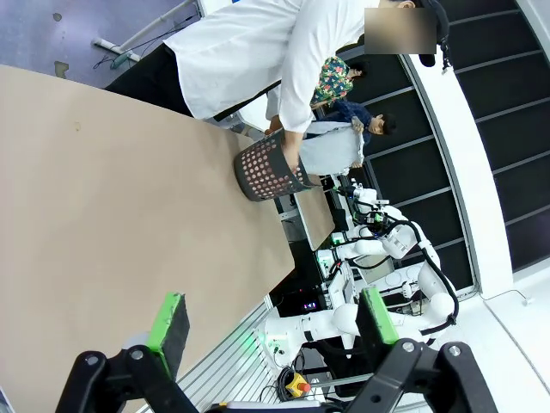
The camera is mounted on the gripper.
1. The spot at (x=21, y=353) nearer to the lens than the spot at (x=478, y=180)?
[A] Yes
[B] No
[A] Yes
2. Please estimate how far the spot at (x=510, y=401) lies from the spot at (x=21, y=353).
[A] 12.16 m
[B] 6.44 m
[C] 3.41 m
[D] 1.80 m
[C] 3.41 m
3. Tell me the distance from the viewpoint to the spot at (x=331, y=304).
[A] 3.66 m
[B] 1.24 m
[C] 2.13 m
[C] 2.13 m
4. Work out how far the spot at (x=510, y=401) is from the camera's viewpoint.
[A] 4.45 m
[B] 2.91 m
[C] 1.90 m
[C] 1.90 m
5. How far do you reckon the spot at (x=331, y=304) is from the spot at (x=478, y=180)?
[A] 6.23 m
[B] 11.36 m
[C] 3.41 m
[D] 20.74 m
[C] 3.41 m
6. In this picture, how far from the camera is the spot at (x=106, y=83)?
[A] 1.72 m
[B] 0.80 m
[A] 1.72 m
